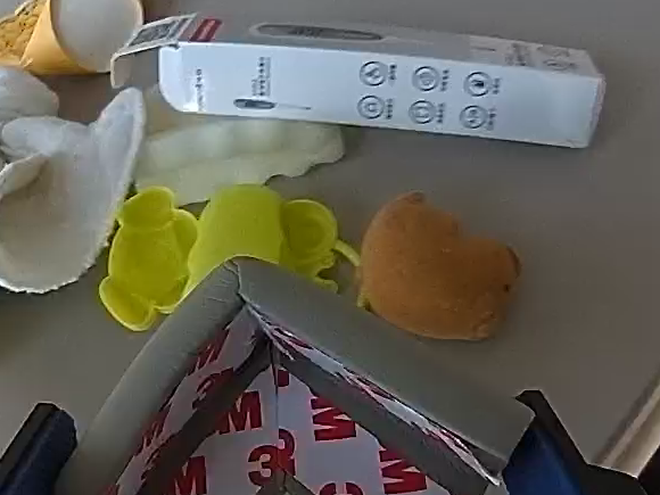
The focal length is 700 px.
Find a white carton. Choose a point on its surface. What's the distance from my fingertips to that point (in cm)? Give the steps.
Where the fingertips would meet: at (292, 422), depth ≈ 12.9 cm
White carton: at (380, 87), depth ≈ 22.1 cm
Forward = object depth - fingertip depth = 22.1 - 12.9 = 9.2 cm
Right of the fingertips ≈ 2.9 cm
Down from the fingertips ≈ -8.2 cm
Distance = sqrt(forward^2 + right^2 + down^2) = sqrt(9.2^2 + 2.9^2 + (-8.2)^2) = 12.7 cm
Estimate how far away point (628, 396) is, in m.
0.178
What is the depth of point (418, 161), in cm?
24.7
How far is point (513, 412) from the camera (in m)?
0.101
